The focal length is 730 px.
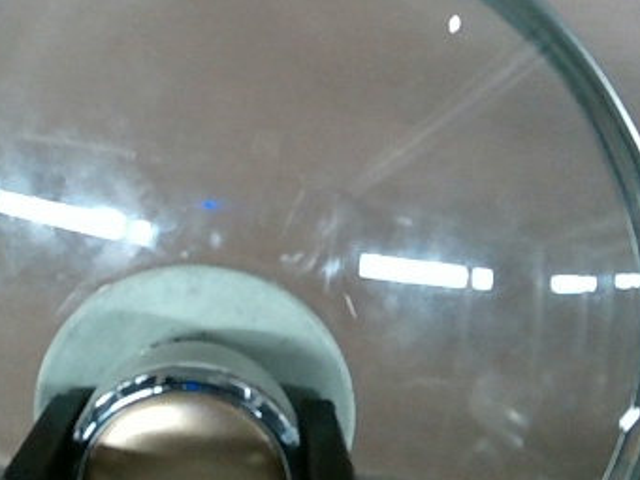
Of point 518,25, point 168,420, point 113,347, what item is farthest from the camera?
point 518,25

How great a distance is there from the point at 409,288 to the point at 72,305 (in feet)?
0.383

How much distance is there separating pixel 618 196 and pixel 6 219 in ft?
0.561

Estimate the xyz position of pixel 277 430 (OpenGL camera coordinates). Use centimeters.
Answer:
(-0.8, -3.3, -13.1)

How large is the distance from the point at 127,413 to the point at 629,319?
0.429ft

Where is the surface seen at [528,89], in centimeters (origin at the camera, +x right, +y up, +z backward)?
(7.3, 5.4, -26.4)

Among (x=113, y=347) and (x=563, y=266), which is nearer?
(x=113, y=347)

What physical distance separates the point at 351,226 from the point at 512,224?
5.5 cm

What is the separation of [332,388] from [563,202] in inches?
5.28

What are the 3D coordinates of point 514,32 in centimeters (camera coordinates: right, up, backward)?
(4.7, 5.0, -18.0)

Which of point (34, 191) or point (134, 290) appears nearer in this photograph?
point (134, 290)

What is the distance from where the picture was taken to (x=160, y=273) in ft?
0.506

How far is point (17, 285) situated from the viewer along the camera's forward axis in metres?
0.224

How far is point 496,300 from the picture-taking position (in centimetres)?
25.4

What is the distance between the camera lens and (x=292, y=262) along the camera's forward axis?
259 millimetres

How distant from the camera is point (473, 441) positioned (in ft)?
0.802

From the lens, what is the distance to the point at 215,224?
255mm

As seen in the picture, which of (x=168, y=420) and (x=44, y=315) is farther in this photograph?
(x=44, y=315)

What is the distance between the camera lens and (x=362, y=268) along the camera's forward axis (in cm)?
26.1

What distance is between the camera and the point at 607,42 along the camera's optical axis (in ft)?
1.024

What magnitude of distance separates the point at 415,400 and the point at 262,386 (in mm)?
131

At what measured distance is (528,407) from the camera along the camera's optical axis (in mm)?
237

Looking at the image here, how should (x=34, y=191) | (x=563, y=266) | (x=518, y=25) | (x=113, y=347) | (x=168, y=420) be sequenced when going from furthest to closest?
1. (x=563, y=266)
2. (x=34, y=191)
3. (x=518, y=25)
4. (x=113, y=347)
5. (x=168, y=420)
